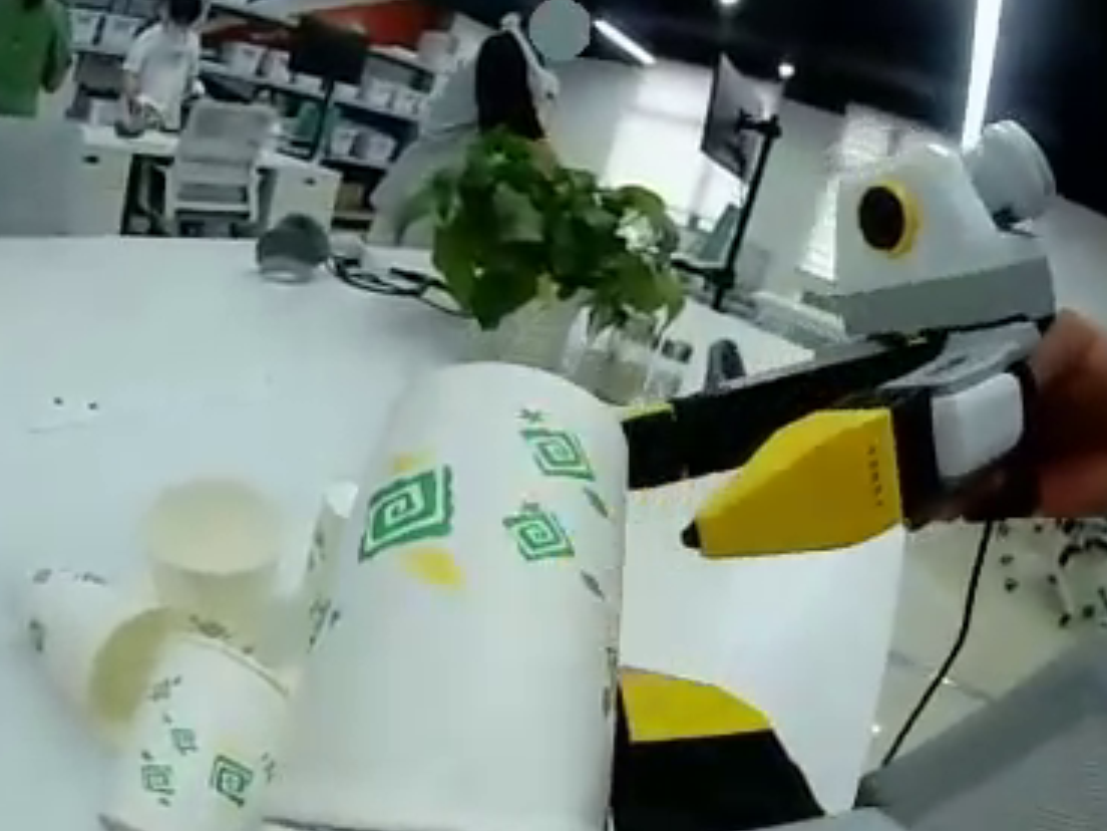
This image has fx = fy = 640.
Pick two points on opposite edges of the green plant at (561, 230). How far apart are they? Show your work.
Actual size: about 32.5 cm
Edge pixels: (437, 230), (675, 230)
Apparent size = 675 - 437 = 238 px
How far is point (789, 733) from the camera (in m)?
0.347
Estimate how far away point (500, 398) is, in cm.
11.6
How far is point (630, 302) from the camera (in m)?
0.839
